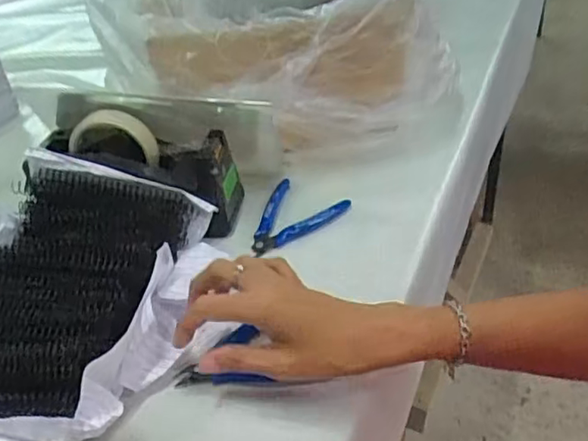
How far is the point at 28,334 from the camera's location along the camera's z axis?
442 mm

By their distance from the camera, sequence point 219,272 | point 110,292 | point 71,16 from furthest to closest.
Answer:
point 71,16
point 110,292
point 219,272

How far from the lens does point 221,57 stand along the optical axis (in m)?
0.575

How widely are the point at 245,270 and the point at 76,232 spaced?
0.615 feet

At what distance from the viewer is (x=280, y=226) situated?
0.581m

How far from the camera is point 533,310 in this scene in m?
0.398

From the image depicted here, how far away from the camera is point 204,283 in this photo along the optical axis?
0.429 meters

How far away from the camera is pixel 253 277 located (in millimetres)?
411

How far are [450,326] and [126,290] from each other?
248 millimetres

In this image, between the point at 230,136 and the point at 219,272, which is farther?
the point at 230,136

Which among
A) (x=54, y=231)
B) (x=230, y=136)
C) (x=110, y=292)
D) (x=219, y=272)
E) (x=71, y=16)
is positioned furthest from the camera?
(x=71, y=16)

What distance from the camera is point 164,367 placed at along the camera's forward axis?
445 millimetres

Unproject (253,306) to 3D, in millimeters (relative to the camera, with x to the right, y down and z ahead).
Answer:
(-26, 56, 388)

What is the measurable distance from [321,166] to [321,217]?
3.62 inches

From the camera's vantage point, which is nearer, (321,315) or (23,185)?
(321,315)

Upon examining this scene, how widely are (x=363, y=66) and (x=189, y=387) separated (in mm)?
353

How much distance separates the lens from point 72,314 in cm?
45.2

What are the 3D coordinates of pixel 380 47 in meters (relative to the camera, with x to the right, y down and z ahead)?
(0.086, -0.173, 0.594)

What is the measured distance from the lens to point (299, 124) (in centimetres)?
62.3

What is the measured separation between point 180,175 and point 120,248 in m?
0.094

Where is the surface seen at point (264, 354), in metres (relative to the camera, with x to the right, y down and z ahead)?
(-0.019, 0.089, 0.393)

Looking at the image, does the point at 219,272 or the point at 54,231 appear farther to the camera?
the point at 54,231

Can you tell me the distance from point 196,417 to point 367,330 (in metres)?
0.142
